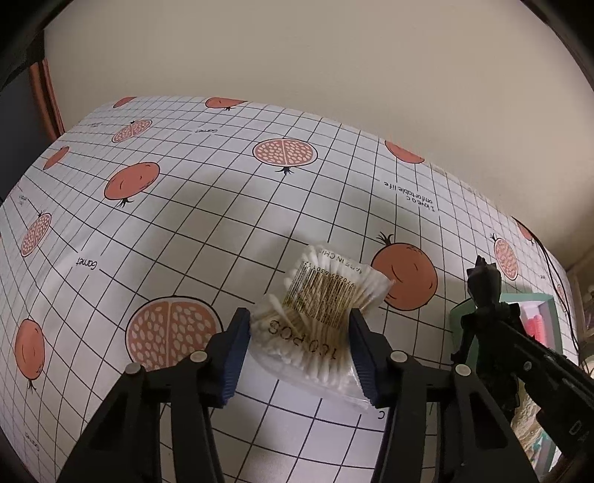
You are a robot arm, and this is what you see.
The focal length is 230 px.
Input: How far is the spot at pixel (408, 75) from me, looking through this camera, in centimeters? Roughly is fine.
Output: 23 centimeters
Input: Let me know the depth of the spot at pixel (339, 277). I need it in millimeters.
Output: 121 millimeters
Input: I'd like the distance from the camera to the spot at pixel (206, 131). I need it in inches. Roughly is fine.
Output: 10 inches
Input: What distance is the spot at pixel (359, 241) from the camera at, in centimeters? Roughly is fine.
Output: 19 centimeters
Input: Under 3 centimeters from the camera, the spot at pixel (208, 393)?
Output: nope
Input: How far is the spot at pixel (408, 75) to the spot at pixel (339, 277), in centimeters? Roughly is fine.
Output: 33 centimeters
